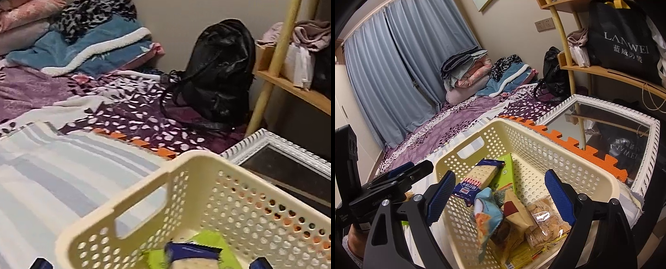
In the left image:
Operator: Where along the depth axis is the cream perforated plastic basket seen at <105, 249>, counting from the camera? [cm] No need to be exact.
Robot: 21 cm
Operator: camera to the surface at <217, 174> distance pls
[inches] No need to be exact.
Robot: 12 in
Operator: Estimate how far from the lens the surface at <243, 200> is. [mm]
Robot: 282 mm
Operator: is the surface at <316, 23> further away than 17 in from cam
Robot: yep
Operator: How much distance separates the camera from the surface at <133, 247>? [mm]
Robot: 245 mm
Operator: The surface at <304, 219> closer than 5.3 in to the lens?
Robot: nope
